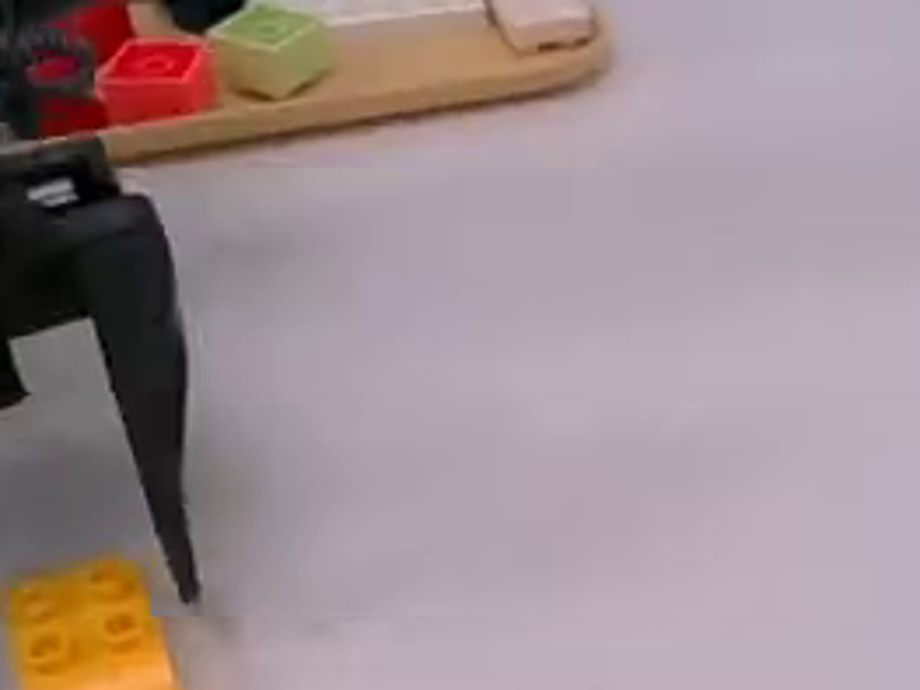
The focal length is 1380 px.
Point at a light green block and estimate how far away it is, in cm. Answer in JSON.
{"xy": [271, 50], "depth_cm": 50.6}
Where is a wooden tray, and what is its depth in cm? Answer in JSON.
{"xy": [456, 68], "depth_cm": 53.4}
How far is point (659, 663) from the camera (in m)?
0.320
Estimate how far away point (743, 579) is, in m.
0.339
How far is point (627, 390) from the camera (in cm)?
39.5
